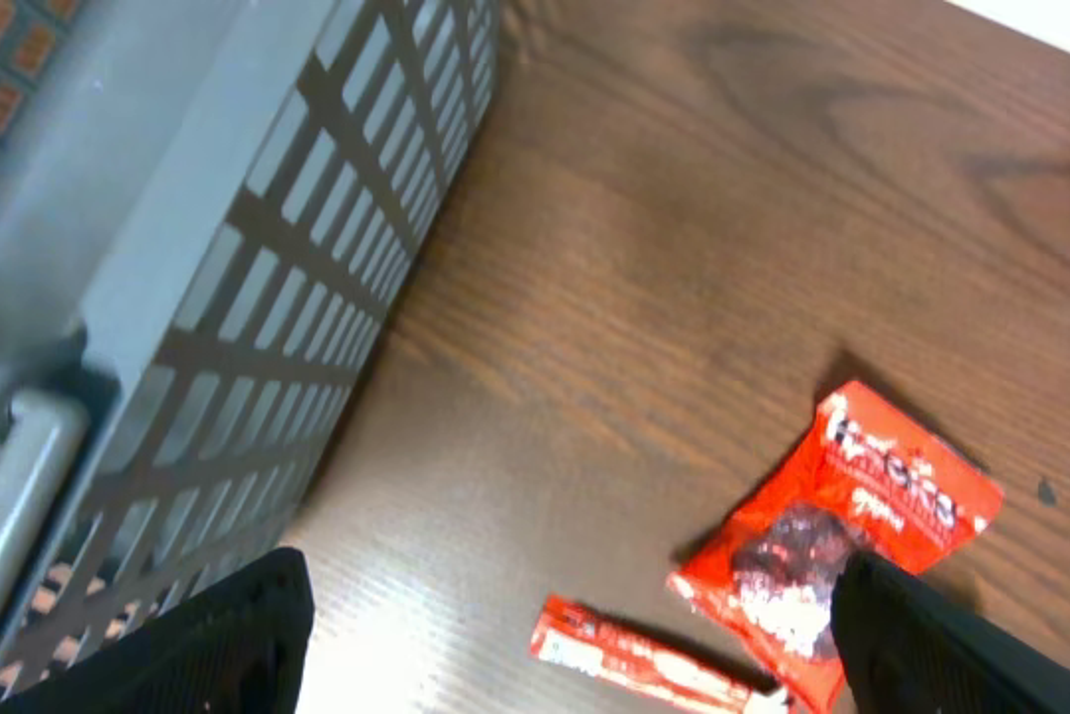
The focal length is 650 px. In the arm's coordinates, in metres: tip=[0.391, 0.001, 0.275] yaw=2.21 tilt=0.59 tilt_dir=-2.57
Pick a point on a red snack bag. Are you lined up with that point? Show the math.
Red snack bag: at (872, 488)
Spot straight below the gripper: (541, 480)
Error right in the picture: about 0.179 m
Error up in the picture: about -0.001 m
Picture right, in the arm's axes = (cos(yaw), sin(yaw)) = (cos(2.21), sin(2.21)) = (-0.597, 0.803)
Picture up, in the arm's axes = (-sin(yaw), cos(yaw)) = (-0.803, -0.597)
Move = error right * picture right + error up * picture up = 0.179 * (-0.597, 0.803) + (-0.001) * (-0.803, -0.597) = (-0.106, 0.144) m
New position = tip + move = (0.391, 0.001) + (-0.106, 0.144) = (0.285, 0.145) m
Distance to move = sqrt((-0.106)^2 + 0.144^2) = 0.179 m
Lined up (within 0.02 m)? 0.179 >= 0.02, so no
